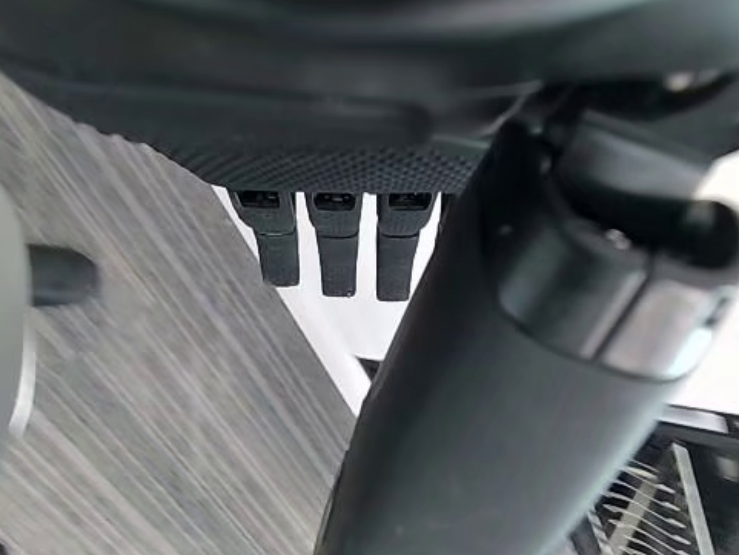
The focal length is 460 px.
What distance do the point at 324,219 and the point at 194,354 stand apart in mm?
539

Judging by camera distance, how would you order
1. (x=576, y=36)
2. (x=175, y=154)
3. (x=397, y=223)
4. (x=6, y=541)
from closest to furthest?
(x=576, y=36) → (x=175, y=154) → (x=397, y=223) → (x=6, y=541)

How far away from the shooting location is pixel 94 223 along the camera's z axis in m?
0.555

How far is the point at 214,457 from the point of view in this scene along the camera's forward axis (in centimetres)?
62.2

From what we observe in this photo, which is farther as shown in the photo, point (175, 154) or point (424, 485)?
point (175, 154)

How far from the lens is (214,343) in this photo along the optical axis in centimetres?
62.9

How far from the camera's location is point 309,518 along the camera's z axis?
704mm

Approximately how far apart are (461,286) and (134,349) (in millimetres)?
615

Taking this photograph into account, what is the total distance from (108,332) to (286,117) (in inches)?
23.61

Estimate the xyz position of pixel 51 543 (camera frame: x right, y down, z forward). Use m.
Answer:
(-0.376, 0.314, 0.507)

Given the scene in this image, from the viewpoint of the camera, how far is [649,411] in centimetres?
4.7

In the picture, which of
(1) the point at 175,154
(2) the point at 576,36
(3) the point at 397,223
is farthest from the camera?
(3) the point at 397,223

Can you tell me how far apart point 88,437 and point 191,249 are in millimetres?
266

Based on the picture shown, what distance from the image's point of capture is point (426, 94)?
0.157ft

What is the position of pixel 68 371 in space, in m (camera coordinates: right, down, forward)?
(-0.356, 0.111, 0.530)

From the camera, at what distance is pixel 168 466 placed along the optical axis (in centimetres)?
58.7

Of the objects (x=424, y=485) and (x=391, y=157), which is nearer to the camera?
(x=424, y=485)

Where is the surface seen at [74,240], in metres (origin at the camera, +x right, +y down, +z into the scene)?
(-0.347, -0.043, 0.543)

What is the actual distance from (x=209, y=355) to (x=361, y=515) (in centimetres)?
61.3

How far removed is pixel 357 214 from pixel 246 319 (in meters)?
0.550

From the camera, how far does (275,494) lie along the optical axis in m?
0.673

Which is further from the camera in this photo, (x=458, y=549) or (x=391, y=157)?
(x=391, y=157)

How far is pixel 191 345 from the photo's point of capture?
2.008 ft
